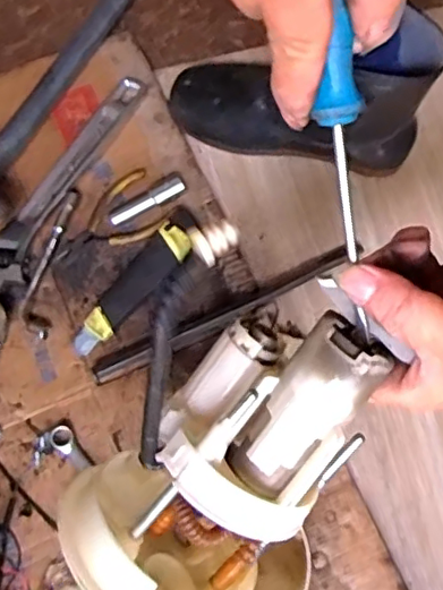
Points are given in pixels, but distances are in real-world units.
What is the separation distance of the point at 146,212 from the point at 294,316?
0.586 feet

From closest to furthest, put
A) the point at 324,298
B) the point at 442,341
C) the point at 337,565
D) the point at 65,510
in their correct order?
the point at 442,341, the point at 65,510, the point at 337,565, the point at 324,298

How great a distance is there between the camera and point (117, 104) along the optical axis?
0.69 m

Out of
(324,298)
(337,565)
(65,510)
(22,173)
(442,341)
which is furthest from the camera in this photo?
(22,173)

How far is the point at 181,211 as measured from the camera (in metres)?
0.64

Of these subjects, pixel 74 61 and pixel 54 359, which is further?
pixel 74 61

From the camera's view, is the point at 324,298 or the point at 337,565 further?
the point at 324,298

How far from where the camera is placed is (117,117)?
26.79 inches

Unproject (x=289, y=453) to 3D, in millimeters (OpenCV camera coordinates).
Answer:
(33, 77, 309)

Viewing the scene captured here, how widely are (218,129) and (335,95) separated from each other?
403 mm

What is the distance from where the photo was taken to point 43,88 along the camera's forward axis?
26.55 inches

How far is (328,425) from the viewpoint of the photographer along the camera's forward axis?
303mm

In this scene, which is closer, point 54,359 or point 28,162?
point 54,359

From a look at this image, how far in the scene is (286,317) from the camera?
0.60 metres

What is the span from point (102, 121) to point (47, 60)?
117mm

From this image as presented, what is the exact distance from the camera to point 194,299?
61.1 centimetres

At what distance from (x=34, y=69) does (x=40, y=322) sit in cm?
29.6

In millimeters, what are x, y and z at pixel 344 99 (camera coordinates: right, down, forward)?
(48, -75, 244)

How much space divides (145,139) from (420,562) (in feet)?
1.57

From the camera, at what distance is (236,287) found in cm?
61.7

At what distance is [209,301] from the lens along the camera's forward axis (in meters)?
0.61

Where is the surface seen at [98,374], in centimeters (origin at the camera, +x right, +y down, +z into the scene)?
(-10.9, 7.1, 58.3)

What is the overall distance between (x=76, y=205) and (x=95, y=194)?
0.02 m
